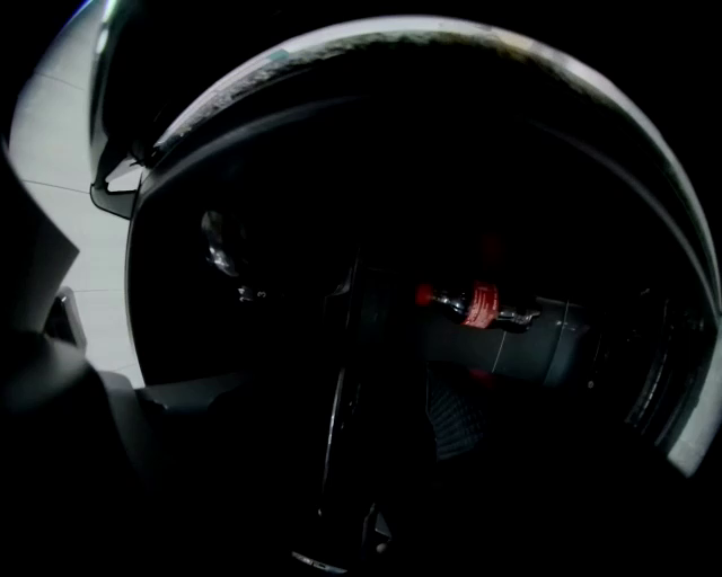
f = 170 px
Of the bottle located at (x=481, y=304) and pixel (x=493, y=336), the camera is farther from pixel (x=493, y=336).
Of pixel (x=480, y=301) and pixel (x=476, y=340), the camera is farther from pixel (x=476, y=340).
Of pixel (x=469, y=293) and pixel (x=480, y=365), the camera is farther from pixel (x=480, y=365).
